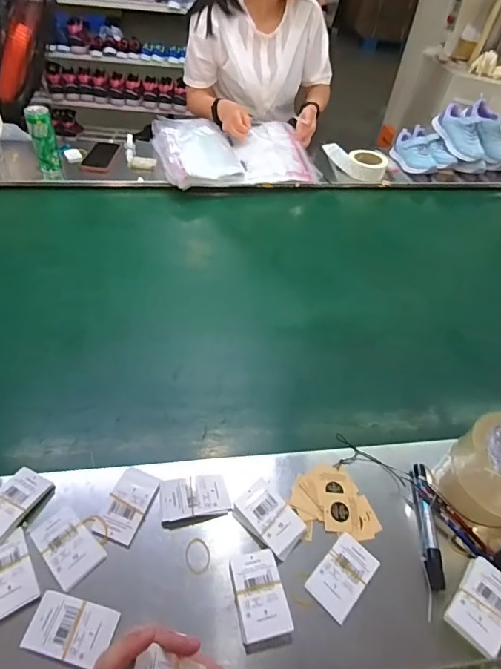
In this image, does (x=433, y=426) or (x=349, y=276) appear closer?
(x=433, y=426)

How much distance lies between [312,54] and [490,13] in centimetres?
58.6

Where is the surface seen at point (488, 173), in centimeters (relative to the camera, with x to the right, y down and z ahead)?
(68.0, -46.2, 120.7)

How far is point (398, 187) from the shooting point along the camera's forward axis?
1.17 meters

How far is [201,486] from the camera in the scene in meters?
0.52

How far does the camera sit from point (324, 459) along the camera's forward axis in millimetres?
564

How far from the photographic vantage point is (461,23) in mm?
1374

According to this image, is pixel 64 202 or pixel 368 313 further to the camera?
pixel 64 202

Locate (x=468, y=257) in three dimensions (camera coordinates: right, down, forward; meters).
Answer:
(0.548, -0.195, 1.063)

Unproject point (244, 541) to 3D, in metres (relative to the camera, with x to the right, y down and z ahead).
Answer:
(-0.008, 0.234, 0.481)

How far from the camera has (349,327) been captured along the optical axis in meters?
0.81

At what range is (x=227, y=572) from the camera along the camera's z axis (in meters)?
0.46

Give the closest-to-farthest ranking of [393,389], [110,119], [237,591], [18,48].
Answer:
[237,591] < [393,389] < [18,48] < [110,119]

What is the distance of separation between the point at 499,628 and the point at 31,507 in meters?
0.52

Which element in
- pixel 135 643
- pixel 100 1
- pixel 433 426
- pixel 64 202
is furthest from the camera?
pixel 100 1

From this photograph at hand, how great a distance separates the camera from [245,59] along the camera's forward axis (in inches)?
46.09

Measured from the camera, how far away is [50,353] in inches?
26.38

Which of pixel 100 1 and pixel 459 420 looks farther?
pixel 100 1

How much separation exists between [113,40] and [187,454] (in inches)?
85.88

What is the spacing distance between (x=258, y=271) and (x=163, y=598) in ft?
2.01

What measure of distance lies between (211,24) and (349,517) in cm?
124.8

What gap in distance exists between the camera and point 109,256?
0.87 m

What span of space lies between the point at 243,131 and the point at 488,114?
658mm
